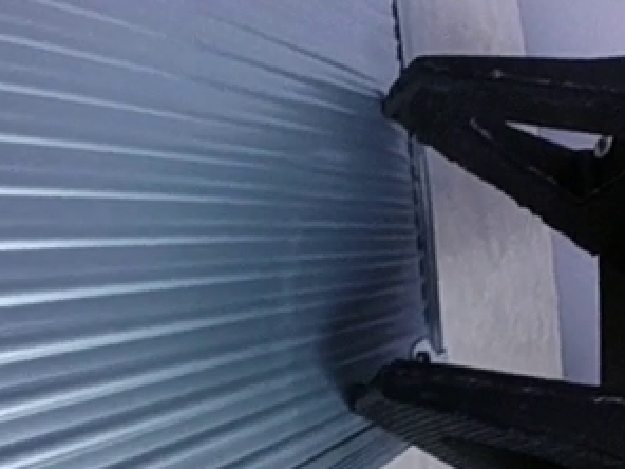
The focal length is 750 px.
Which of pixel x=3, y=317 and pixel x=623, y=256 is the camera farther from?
pixel x=623, y=256
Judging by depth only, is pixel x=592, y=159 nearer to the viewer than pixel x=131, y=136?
nope
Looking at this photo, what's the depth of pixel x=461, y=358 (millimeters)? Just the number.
364
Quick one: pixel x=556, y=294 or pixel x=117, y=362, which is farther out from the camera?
pixel x=556, y=294
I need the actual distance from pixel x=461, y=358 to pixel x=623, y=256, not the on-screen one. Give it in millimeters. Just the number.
205
